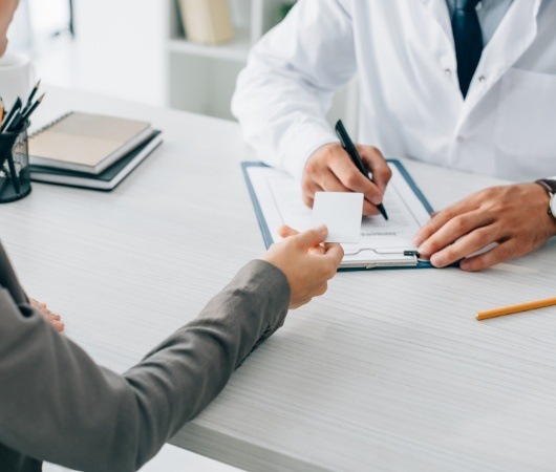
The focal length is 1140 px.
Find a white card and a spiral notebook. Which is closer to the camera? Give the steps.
White card: at (339, 215), depth ≈ 155.9 cm
Spiral notebook: at (86, 142), depth ≈ 172.0 cm
Compare the depths: 155.9 < 172.0
Closer to the camera: white card
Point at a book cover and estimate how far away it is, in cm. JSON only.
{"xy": [103, 176], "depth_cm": 165.2}
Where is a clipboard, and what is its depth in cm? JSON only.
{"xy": [376, 229], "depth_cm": 157.6}
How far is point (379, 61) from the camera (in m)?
1.98
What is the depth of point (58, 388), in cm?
113.7
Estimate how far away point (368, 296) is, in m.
1.45
